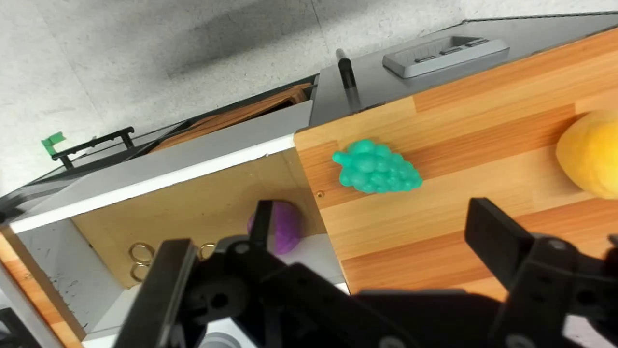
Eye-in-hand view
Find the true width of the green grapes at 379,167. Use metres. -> Probably around 0.041 metres.
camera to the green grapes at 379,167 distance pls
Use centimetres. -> 27.7 centimetres, roughly.
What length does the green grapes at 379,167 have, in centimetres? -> About 6.0 centimetres, I think.
